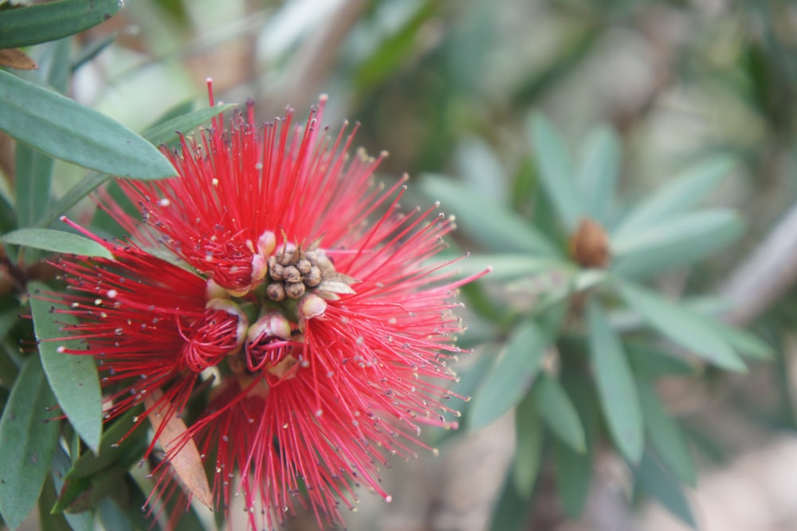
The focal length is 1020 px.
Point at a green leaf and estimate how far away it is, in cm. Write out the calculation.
Pixel: (150, 135)
Edge pixels: (38, 223), (228, 105)
Size in pixels = sqrt((228 - 38)^2 + (223 - 105)^2) = 224 px
Real size: about 3.2 cm
Depth = focal length * real size / size in pixels = 1020 * 3.2 / 224 = 14.6 cm
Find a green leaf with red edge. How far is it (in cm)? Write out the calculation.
Pixel: (68, 369)
Edge pixels: (33, 283), (98, 447)
Size in pixels = sqrt((98 - 33)^2 + (447 - 283)^2) = 176 px
Real size: about 2.4 cm
Depth = focal length * real size / size in pixels = 1020 * 2.4 / 176 = 13.9 cm
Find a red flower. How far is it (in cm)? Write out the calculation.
Pixel: (280, 313)
Edge pixels: (184, 138), (388, 498)
Size in pixels = sqrt((388 - 184)^2 + (498 - 138)^2) = 414 px
Real size: about 6.4 cm
Depth = focal length * real size / size in pixels = 1020 * 6.4 / 414 = 15.8 cm
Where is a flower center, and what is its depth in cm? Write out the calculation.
Pixel: (295, 273)
Edge pixels: (265, 288), (327, 258)
Size in pixels = sqrt((327 - 265)^2 + (288 - 258)^2) = 69 px
Real size: about 1.0 cm
Depth = focal length * real size / size in pixels = 1020 * 1.0 / 69 = 14.8 cm
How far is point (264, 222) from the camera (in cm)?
15.7
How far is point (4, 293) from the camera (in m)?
0.161
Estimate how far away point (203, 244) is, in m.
0.151
